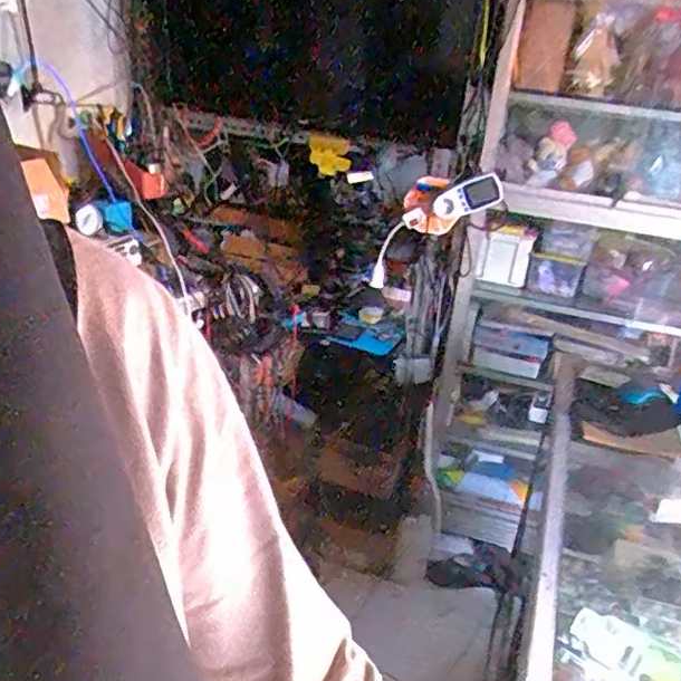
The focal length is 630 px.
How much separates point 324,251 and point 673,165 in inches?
42.45

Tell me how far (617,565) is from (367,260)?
100.1 centimetres

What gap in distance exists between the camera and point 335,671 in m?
0.36

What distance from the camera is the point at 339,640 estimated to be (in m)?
0.38

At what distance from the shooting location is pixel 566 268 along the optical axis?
70.22 inches

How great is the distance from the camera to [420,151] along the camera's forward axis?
1.59 meters

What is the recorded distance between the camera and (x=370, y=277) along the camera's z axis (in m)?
1.71

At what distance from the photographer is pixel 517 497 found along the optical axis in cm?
191.1

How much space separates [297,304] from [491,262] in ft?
1.88

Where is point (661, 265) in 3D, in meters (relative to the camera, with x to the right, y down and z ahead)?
(0.924, -0.217, 1.785)

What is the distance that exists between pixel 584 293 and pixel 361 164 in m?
0.81

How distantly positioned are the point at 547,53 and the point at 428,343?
2.579ft

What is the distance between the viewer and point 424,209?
1.52m

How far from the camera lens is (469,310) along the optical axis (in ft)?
6.25

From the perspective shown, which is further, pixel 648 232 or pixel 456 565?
pixel 456 565

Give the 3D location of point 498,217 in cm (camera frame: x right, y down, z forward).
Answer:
(43.6, -34.0, 173.0)

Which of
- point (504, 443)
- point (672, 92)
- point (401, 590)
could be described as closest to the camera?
point (672, 92)

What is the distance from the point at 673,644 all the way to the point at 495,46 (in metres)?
1.28

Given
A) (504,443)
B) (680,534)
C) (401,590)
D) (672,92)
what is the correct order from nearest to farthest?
1. (680,534)
2. (672,92)
3. (401,590)
4. (504,443)

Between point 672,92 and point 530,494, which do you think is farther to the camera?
point 530,494

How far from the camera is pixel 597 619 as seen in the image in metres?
0.84

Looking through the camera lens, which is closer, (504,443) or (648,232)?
(648,232)

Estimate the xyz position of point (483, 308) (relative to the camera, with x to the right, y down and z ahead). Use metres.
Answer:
(0.429, -0.095, 1.868)
